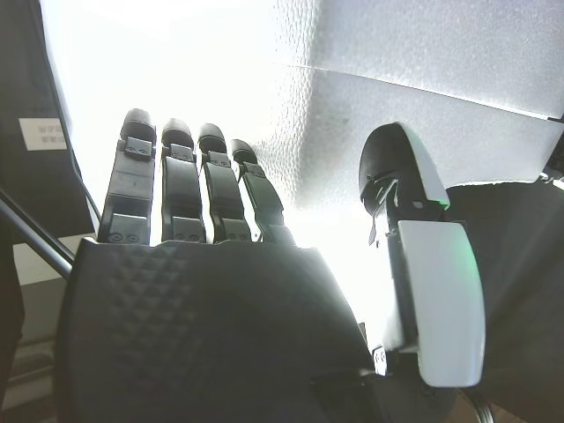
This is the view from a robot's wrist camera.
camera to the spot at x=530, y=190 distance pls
Around 0.750 metres.

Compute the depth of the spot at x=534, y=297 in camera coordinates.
Around 0.819 metres.

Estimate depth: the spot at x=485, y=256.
Around 0.848 metres.

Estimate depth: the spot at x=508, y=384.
Around 0.920 metres.

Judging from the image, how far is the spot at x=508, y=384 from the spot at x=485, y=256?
Around 0.451 metres.

